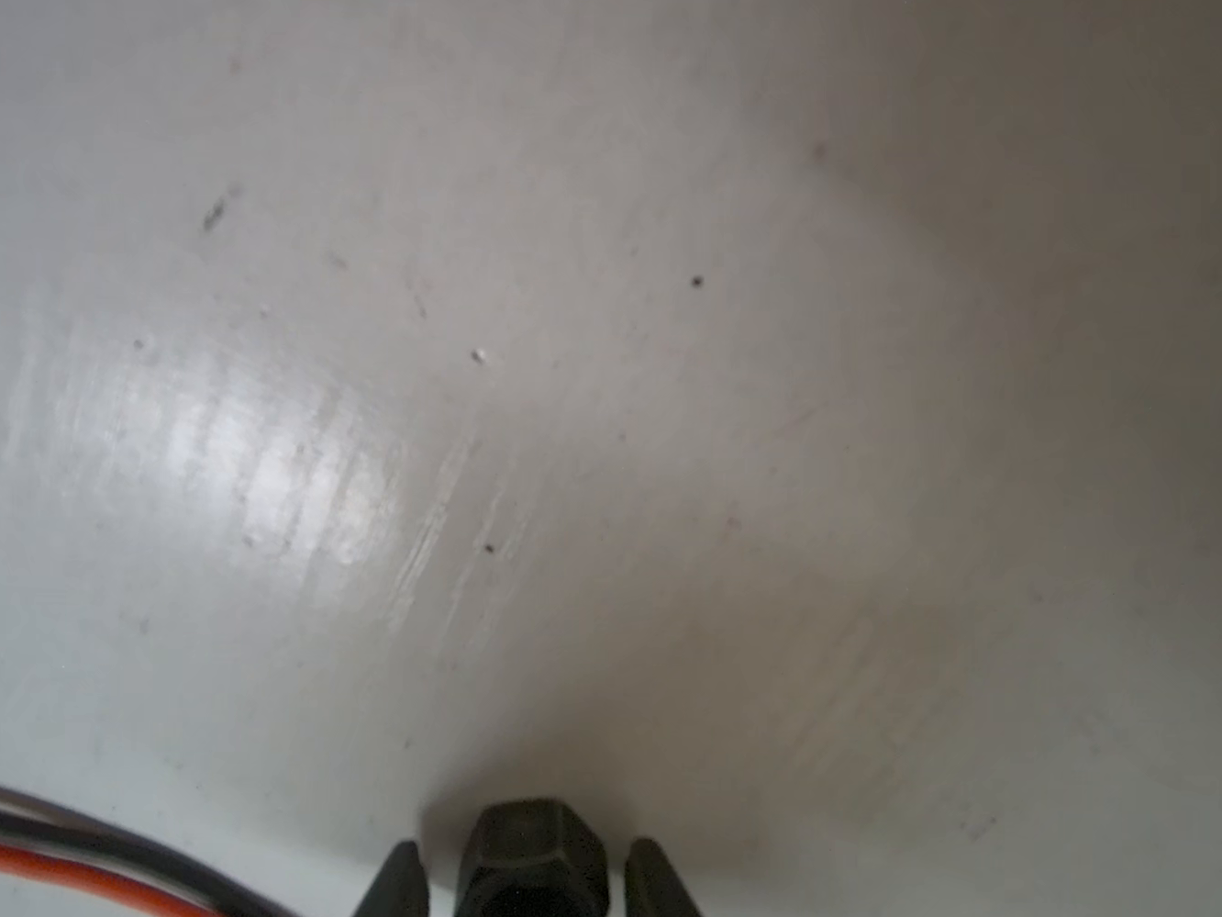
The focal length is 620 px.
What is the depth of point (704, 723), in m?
0.093
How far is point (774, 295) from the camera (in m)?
0.073
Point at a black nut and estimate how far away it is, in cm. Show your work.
Location: (533, 880)
Endpoints: (457, 885), (607, 885)
Size in the image = 607 - 457 = 150 px
True size ≈ 2.2 cm
Distance from the camera = focal length × true size / size in the image = 620 × 2.2 / 150 = 9.1 cm
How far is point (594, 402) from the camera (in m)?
0.077
